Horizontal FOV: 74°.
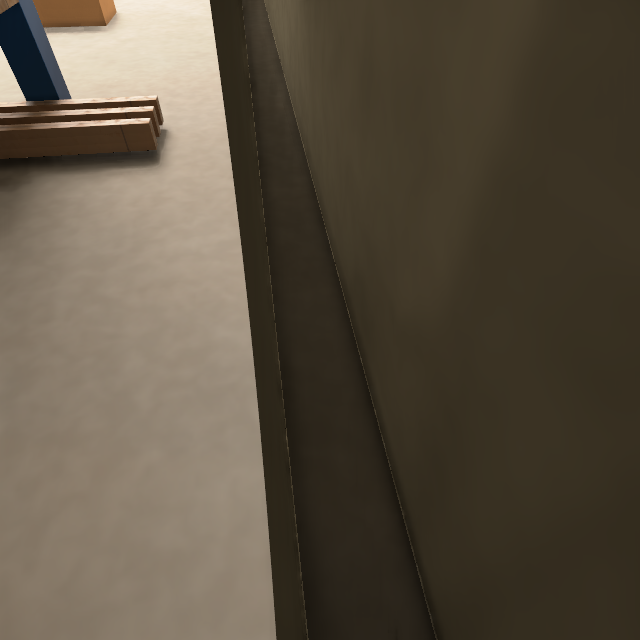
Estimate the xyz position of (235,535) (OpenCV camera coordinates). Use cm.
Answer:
(-11.3, 28.8, 56.2)

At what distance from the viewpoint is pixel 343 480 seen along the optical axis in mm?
613

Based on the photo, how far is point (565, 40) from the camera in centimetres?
19.8

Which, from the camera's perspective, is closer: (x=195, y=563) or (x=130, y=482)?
(x=195, y=563)

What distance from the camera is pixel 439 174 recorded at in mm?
352

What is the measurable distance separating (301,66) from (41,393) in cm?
105.9

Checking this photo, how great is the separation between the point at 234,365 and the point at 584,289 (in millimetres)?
625

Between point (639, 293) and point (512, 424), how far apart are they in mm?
134

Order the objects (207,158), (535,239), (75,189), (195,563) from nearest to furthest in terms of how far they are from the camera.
1. (535,239)
2. (195,563)
3. (75,189)
4. (207,158)

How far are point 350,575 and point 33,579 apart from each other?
0.40m

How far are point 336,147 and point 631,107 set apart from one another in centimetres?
68.0

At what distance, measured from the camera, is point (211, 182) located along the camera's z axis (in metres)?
1.19

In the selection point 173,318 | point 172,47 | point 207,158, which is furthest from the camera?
point 172,47

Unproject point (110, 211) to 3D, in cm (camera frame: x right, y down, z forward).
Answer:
(-53.9, -27.9, 108.3)

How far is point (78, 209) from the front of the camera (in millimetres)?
1088

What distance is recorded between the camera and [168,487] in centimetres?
60.4

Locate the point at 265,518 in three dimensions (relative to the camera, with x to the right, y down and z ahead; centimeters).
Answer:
(-7.5, 27.2, 57.7)

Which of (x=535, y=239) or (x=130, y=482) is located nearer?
(x=535, y=239)

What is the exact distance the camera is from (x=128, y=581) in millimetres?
525

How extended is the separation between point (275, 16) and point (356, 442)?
6.876 ft

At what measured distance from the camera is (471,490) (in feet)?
1.16

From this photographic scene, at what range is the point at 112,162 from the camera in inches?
49.65

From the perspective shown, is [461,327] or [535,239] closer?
[535,239]
